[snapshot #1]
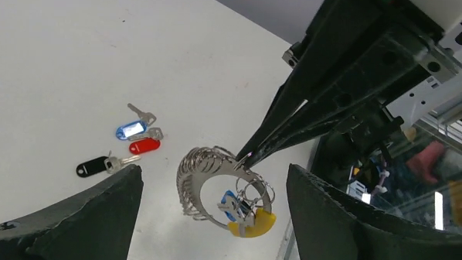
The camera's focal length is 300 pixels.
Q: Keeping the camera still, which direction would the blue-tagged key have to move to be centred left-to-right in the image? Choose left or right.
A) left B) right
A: B
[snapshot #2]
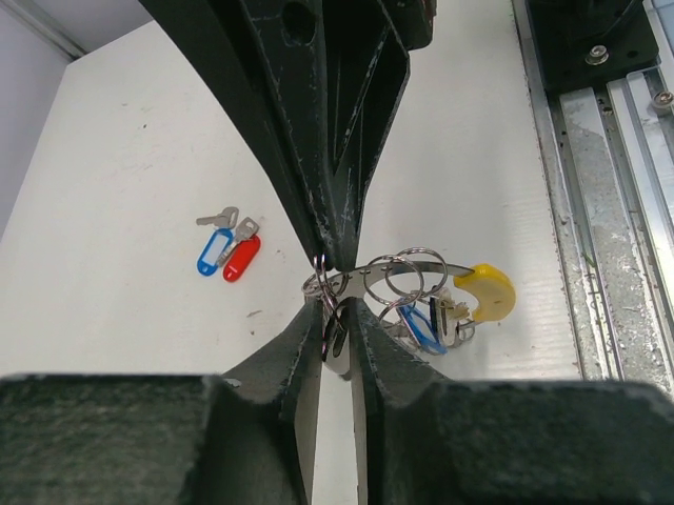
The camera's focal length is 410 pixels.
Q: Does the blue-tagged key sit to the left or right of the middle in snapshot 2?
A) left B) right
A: A
